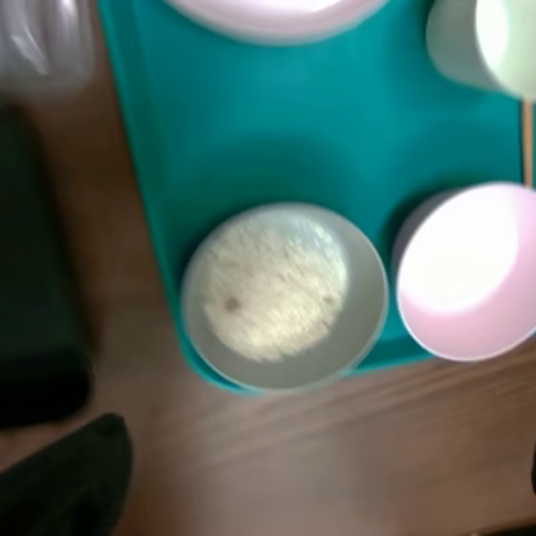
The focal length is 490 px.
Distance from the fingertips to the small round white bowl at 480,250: 10.7 inches.
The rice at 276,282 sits 12.2 inches from the camera.
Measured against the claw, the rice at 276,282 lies left.
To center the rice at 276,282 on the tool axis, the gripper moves 1.5 inches left and 2.8 inches down.
